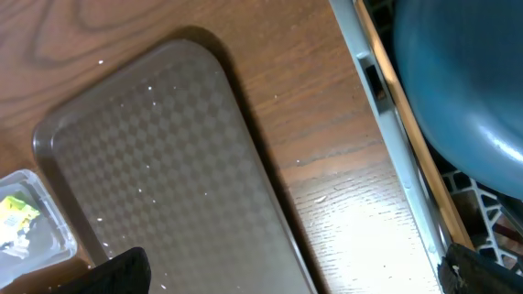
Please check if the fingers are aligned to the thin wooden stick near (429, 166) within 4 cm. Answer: no
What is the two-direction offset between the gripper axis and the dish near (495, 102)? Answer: right 94 mm; up 40 mm
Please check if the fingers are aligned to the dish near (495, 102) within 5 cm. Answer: no
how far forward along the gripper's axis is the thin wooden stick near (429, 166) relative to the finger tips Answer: 90 mm
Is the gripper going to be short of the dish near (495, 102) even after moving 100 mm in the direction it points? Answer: no
